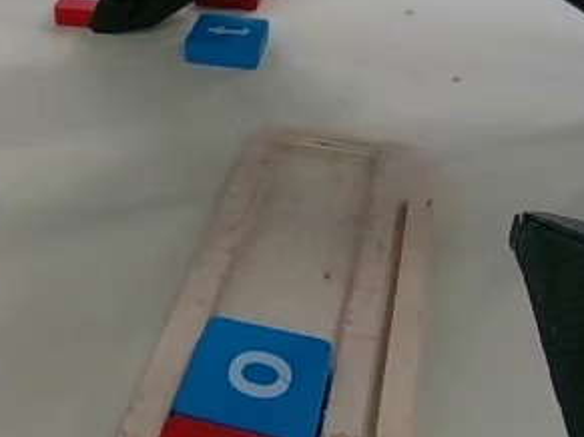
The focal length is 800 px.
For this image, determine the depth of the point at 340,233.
24.7 cm, roughly.
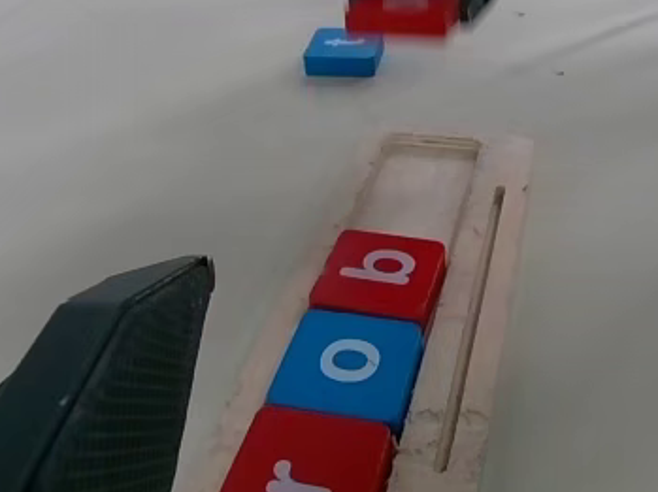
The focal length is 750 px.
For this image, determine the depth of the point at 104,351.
7.1 cm, roughly.
